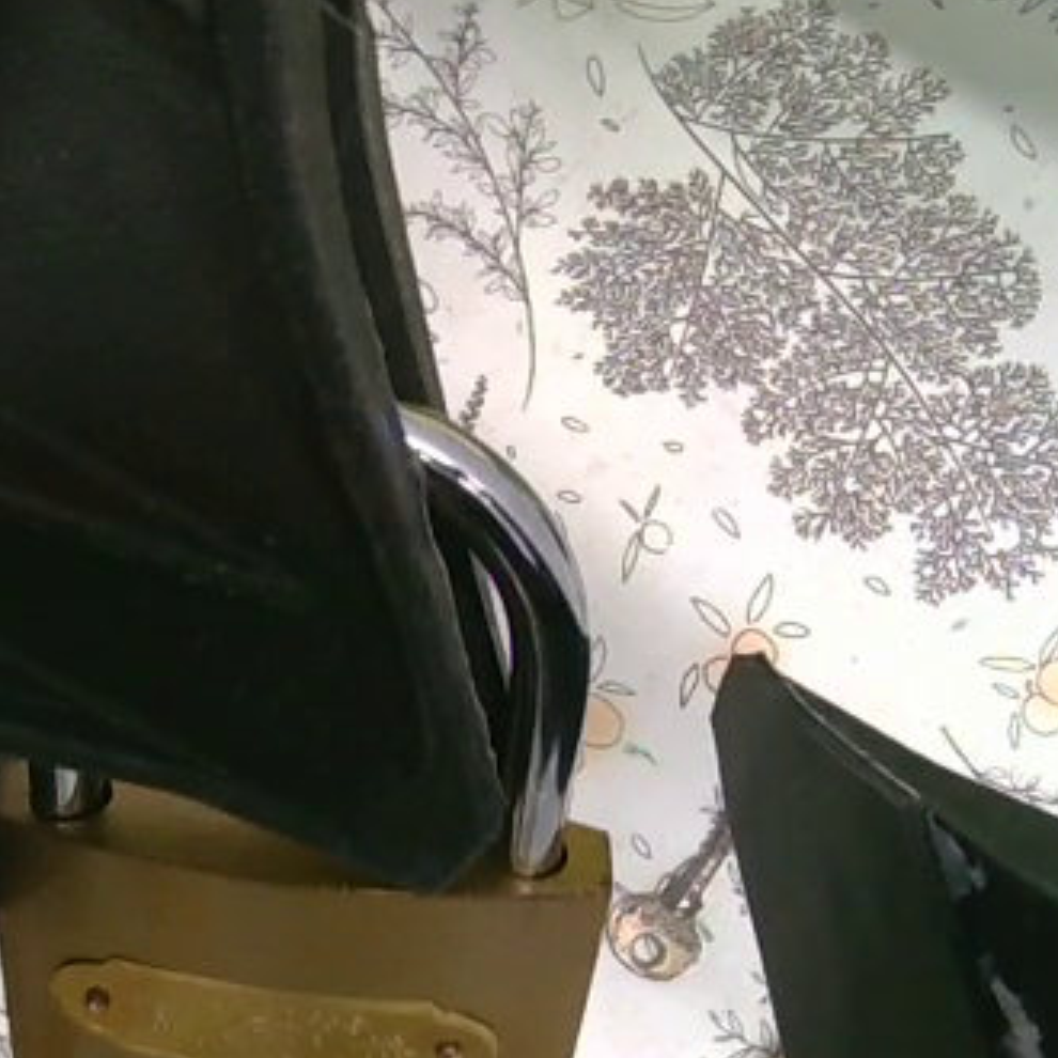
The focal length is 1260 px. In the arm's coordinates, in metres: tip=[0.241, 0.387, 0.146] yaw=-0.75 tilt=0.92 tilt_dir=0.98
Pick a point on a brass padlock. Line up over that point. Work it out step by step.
Brass padlock: at (213, 995)
Going straight down, the gripper lands at: (370, 698)
Offset right in the image: about -0.014 m
Offset up in the image: about -0.031 m
Image right, in the arm's axes = (cos(yaw), sin(yaw)) = (cos(-0.75), sin(-0.75)) = (0.732, -0.682)
Image up, in the arm's axes = (-sin(yaw), cos(yaw)) = (0.682, 0.732)
Move = offset right * image right + offset up * image up = -0.014 * (0.732, -0.682) + (-0.031) * (0.682, 0.732) = (-0.031, -0.013) m
Goal = tip + move = (0.241, 0.387) + (-0.031, -0.013) = (0.210, 0.374) m
Length of the move = sqrt((-0.031)^2 + (-0.013)^2) = 0.034 m
Lined up before the move (within 0.02 m)? 0.034 >= 0.02, so no
